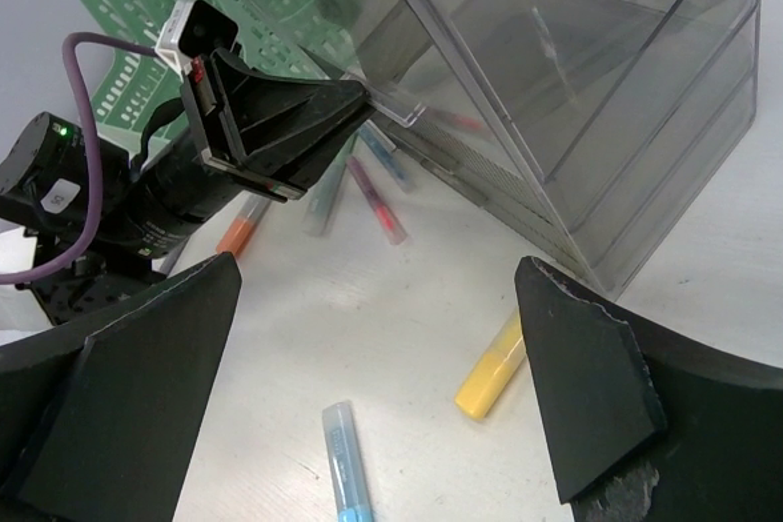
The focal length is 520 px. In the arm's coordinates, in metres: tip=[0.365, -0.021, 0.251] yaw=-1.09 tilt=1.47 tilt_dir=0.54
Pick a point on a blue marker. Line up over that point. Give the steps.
Blue marker: at (342, 448)
Where the gripper would land: (570, 416)
Offset right in the image ~ -0.163 m
Offset up in the image ~ -0.010 m
Image right, in the arm's axes = (cos(yaw), sin(yaw)) = (cos(-1.09), sin(-1.09)) = (0.462, -0.887)
Image up, in the arm's axes = (-sin(yaw), cos(yaw)) = (0.887, 0.462)
Move = offset right * image right + offset up * image up = -0.163 * (0.462, -0.887) + (-0.010) * (0.887, 0.462) = (-0.084, 0.140) m
Goal = tip + move = (0.365, -0.021) + (-0.084, 0.140) = (0.281, 0.119) m
Distance to move = sqrt((-0.084)**2 + 0.140**2) = 0.163 m
Already lined up (within 0.02 m)? 0.163 >= 0.02, so no
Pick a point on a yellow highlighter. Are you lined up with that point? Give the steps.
Yellow highlighter: at (502, 356)
Where the gripper would land: (570, 416)
Offset right in the image ~ -0.035 m
Offset up in the image ~ 0.039 m
Image right, in the arm's axes = (cos(yaw), sin(yaw)) = (cos(-1.09), sin(-1.09)) = (0.462, -0.887)
Image up, in the arm's axes = (-sin(yaw), cos(yaw)) = (0.887, 0.462)
Move = offset right * image right + offset up * image up = -0.035 * (0.462, -0.887) + 0.039 * (0.887, 0.462) = (0.018, 0.049) m
Goal = tip + move = (0.365, -0.021) + (0.018, 0.049) = (0.383, 0.028) m
Distance to move = sqrt(0.018**2 + 0.049**2) = 0.052 m
Lined up (within 0.02 m)? 0.052 >= 0.02, so no
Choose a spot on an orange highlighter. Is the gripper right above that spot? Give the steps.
Orange highlighter: at (255, 208)
Where the gripper would land: (570, 416)
Offset right in the image ~ -0.288 m
Offset up in the image ~ 0.230 m
Image right, in the arm's axes = (cos(yaw), sin(yaw)) = (cos(-1.09), sin(-1.09)) = (0.462, -0.887)
Image up, in the arm's axes = (-sin(yaw), cos(yaw)) = (0.887, 0.462)
Move = offset right * image right + offset up * image up = -0.288 * (0.462, -0.887) + 0.230 * (0.887, 0.462) = (0.071, 0.362) m
Goal = tip + move = (0.365, -0.021) + (0.071, 0.362) = (0.436, 0.341) m
Distance to move = sqrt(0.071**2 + 0.362**2) = 0.369 m
Lined up (within 0.02 m)? 0.369 >= 0.02, so no
